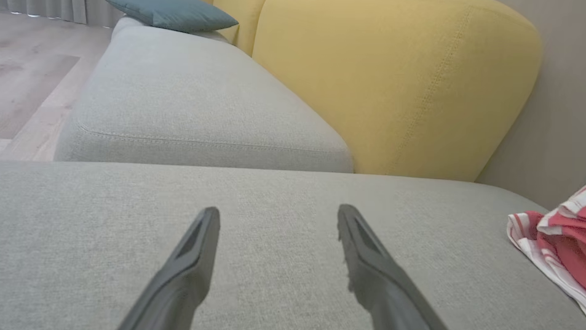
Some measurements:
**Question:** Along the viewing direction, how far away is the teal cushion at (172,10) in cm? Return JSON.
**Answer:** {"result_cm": 139.2}

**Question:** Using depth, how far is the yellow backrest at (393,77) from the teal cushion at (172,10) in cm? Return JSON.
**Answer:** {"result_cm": 119.0}

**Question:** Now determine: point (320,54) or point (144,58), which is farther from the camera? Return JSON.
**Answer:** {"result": "point (320,54)"}

